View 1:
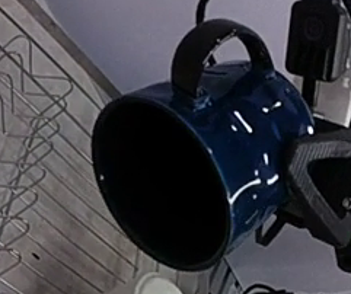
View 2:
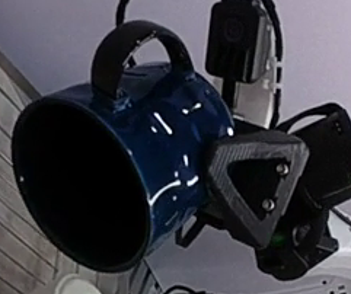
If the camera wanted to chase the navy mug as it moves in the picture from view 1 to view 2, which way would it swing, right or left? left
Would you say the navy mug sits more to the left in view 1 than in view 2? no
